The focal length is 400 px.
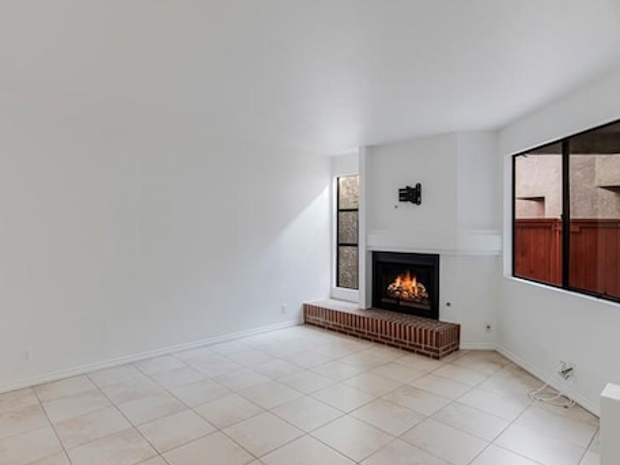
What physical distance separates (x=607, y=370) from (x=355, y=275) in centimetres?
355

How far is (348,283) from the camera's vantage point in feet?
21.1

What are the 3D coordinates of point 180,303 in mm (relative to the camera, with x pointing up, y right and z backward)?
(-851, -1563, -4673)

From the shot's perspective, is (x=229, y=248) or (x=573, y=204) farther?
(x=229, y=248)

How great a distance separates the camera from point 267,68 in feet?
9.66

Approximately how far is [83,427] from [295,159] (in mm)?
4250

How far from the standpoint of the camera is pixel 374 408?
3.32 meters

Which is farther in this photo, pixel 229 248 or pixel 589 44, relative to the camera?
pixel 229 248

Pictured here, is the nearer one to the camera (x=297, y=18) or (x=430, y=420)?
(x=297, y=18)

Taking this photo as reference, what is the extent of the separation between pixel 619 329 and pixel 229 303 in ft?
12.9

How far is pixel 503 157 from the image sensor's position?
4777 millimetres

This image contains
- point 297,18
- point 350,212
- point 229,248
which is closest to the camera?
point 297,18

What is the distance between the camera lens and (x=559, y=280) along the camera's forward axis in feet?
12.8

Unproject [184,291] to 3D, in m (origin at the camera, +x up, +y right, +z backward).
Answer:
(-0.71, -1.52, -4.70)

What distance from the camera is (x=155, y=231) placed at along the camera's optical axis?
14.6 ft

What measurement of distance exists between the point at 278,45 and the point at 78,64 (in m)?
1.53

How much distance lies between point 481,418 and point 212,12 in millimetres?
3416

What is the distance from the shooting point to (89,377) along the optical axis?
3.82m

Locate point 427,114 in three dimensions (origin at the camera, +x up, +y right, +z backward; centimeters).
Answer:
(123, 121, -421)

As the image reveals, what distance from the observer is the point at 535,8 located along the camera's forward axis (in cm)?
219

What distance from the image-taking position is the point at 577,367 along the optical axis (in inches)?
138

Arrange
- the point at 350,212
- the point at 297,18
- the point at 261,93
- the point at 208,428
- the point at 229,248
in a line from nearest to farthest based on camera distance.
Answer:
the point at 297,18 → the point at 208,428 → the point at 261,93 → the point at 229,248 → the point at 350,212

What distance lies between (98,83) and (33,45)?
2.37 feet
